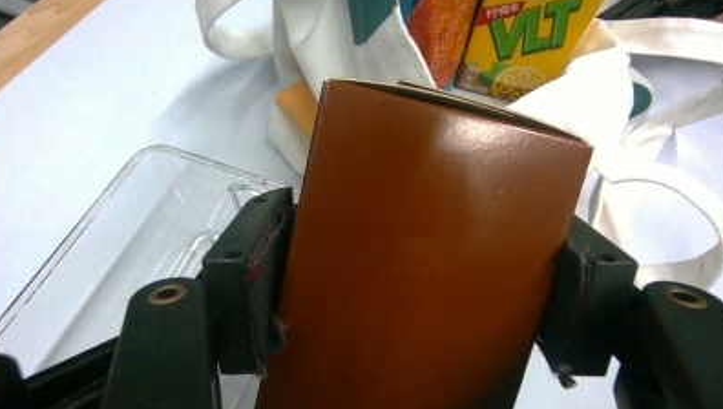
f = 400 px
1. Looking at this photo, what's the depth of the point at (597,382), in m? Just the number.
0.199
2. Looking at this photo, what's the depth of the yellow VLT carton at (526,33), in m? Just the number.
0.245
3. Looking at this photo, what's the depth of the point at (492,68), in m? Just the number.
0.271
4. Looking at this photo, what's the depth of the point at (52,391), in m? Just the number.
0.060
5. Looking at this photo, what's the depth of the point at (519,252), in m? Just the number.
0.078
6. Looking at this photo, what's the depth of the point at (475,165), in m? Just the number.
0.074
